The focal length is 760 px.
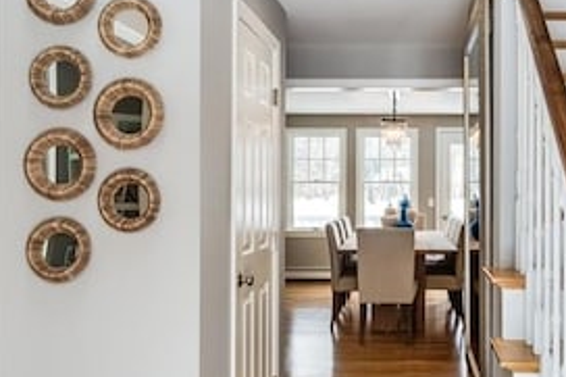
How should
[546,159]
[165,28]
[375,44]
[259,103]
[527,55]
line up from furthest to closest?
[375,44] > [259,103] > [165,28] > [527,55] > [546,159]

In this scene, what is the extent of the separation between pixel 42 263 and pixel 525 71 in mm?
1741

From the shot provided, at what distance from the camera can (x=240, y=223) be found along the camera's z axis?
11.2ft

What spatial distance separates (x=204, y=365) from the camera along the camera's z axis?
2.83m

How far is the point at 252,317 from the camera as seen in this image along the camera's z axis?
145 inches

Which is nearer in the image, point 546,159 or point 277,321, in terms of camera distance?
point 546,159

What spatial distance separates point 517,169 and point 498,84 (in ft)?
1.11

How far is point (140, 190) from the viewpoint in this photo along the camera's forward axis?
9.04 ft

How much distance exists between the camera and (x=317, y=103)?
10060mm

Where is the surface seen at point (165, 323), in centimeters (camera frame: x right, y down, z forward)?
(-39, 47, 275)

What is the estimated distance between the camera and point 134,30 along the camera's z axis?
9.11 ft

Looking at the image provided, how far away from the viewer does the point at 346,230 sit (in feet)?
28.6

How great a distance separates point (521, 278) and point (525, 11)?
2.59 ft

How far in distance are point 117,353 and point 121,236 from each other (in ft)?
1.33

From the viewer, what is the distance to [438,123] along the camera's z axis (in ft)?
34.2

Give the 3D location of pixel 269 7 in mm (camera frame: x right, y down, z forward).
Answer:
(-58, -958, 4103)

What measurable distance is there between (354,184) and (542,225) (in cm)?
868

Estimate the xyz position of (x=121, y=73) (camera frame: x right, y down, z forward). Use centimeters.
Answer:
(-54, -40, 277)

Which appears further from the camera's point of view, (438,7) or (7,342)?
(438,7)

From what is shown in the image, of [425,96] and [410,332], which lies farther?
[425,96]

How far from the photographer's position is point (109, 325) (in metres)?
2.78

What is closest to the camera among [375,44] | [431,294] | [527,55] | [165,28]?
[527,55]

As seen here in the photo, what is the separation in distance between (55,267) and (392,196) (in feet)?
26.4
